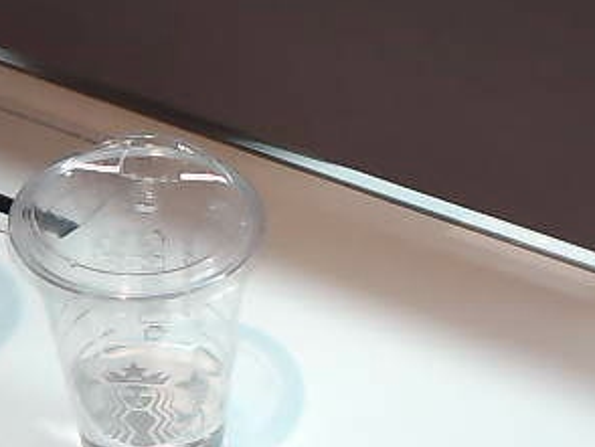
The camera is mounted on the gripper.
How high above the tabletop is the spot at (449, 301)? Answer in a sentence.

It's 0.000m up.

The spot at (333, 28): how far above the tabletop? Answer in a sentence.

Its height is 0.122m.

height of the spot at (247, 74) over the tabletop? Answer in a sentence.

It's 0.073m up.

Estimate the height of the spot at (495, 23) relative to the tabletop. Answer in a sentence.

Its height is 0.153m.

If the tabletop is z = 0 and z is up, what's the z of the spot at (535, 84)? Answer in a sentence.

Its height is 0.126m.

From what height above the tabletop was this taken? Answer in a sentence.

The camera is at 0.370m.

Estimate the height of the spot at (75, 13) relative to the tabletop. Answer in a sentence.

It's 0.075m up.

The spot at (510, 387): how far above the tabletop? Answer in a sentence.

Its height is 0.000m.

